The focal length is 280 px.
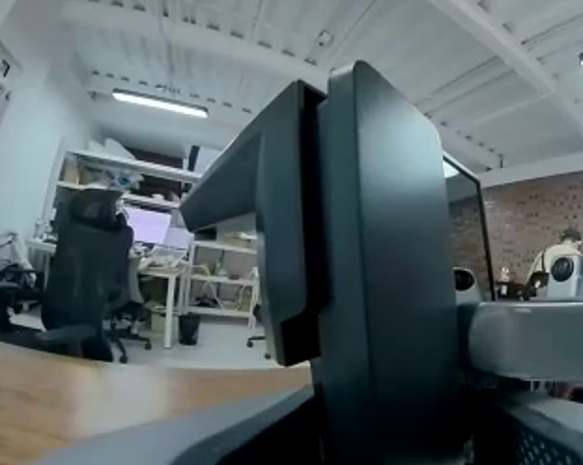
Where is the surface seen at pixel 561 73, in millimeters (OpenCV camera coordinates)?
(2148, -1446, 1463)

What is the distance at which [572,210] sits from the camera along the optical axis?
209.8 cm

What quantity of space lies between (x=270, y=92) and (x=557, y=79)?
3159mm

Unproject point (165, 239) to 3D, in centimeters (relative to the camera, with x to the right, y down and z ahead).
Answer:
(-140.6, 8.0, 328.0)

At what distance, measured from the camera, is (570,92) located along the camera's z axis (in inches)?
62.35

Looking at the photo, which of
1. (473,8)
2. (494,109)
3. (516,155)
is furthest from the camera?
(516,155)

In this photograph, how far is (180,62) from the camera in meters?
3.132

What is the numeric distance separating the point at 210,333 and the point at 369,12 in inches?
140.55

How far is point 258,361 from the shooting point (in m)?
2.685

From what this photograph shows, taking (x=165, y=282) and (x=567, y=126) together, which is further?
(x=165, y=282)

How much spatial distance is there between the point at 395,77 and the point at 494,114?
1.140 metres

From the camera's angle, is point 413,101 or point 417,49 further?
point 413,101

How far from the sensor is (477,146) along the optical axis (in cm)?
316.2

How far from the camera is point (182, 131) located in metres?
4.233

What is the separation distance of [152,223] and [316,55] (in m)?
2.499

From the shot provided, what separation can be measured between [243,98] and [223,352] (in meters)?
3.040

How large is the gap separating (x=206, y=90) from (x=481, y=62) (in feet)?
10.803

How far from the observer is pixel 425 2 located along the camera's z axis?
152.1 centimetres

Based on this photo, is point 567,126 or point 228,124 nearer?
point 567,126

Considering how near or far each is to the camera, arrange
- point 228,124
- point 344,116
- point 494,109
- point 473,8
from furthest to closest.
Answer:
point 228,124
point 494,109
point 473,8
point 344,116

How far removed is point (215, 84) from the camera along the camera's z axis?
3511 mm

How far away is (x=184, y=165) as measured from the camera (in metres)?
6.214

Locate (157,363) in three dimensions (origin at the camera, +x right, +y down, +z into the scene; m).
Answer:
(-1.182, 1.066, 2.367)
